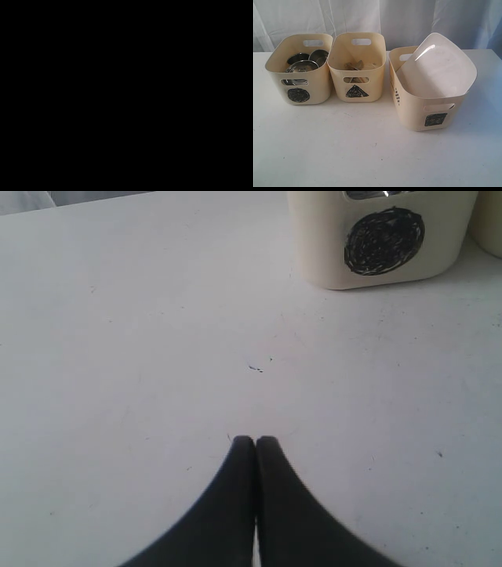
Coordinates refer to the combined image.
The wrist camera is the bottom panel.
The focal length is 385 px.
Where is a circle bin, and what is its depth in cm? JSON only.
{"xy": [315, 246], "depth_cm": 34.3}
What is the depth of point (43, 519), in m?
0.251
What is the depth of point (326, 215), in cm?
31.5
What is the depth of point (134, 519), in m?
0.241
